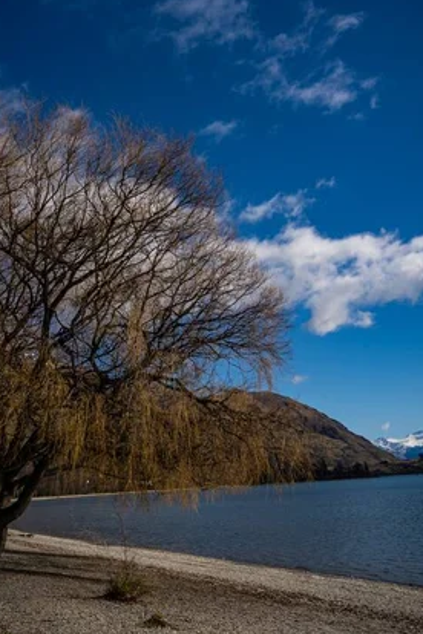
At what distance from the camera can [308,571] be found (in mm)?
26241

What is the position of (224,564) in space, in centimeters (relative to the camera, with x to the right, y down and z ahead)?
(48, 986, 2750)

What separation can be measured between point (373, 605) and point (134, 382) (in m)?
8.16

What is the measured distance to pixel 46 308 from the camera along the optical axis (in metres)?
13.4

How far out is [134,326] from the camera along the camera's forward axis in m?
12.6

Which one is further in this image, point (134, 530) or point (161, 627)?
point (134, 530)

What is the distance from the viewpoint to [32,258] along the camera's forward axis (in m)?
13.5

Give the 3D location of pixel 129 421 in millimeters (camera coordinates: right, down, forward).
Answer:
(-1509, 1913, 12280)

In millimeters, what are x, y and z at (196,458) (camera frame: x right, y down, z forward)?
(-301, 2791, 13412)

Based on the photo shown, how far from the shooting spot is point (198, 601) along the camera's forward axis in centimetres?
1222

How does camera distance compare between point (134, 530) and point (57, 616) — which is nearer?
point (57, 616)

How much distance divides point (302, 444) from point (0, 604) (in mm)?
6367

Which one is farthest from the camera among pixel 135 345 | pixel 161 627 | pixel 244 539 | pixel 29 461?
pixel 244 539

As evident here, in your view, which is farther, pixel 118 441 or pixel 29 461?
pixel 29 461

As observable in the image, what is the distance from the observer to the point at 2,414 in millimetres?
12197

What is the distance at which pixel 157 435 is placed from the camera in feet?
41.4

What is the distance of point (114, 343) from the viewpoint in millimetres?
13243

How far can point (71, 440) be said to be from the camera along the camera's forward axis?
12039mm

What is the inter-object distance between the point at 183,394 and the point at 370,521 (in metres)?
45.1

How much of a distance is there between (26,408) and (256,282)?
5573 millimetres

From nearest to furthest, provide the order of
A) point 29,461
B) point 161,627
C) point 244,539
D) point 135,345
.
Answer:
1. point 161,627
2. point 135,345
3. point 29,461
4. point 244,539

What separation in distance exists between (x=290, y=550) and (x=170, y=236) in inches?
1015

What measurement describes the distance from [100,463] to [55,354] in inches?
90.1
